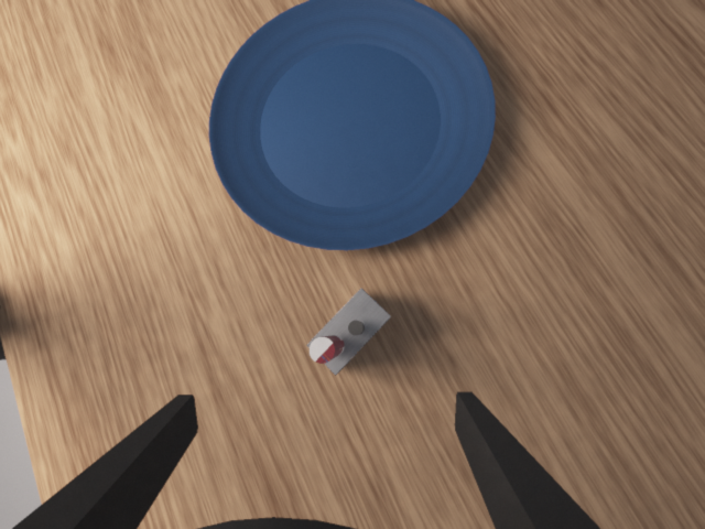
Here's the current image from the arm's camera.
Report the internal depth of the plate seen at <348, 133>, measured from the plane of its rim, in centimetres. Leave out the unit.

1.7

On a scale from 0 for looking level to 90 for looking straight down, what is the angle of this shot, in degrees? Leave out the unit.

78

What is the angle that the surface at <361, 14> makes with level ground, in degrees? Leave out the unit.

20

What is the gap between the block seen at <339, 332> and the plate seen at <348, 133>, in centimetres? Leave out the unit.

3.5

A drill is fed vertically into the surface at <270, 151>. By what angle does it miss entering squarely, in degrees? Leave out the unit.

0

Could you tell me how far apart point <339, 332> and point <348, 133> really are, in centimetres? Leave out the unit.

19.6

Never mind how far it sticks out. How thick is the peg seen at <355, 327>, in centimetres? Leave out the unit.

1.1

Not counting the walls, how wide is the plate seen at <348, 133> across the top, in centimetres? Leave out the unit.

27.2

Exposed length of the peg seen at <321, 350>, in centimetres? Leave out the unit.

5.0

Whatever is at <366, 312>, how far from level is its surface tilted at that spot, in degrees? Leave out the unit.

0

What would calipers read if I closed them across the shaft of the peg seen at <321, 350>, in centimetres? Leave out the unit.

1.6

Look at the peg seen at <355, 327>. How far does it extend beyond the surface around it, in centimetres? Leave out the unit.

1.9

